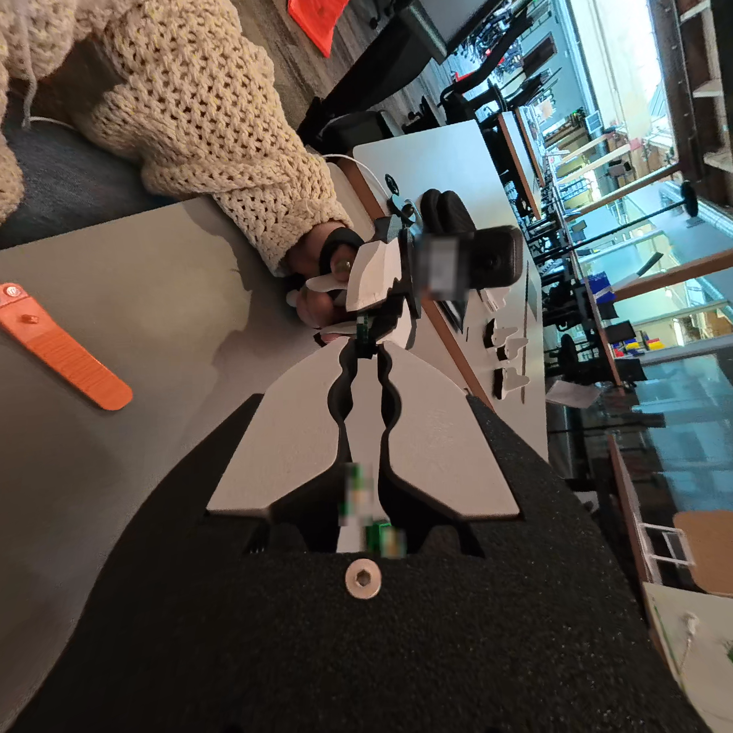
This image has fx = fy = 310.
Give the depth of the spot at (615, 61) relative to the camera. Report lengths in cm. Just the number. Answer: 447.2
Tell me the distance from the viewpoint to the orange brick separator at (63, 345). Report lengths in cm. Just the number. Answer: 15.3
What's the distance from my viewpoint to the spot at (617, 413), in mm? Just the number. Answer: 4405
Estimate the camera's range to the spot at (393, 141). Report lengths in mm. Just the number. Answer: 513
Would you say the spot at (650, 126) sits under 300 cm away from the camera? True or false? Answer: false
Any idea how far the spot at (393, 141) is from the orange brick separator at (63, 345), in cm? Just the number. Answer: 54.9
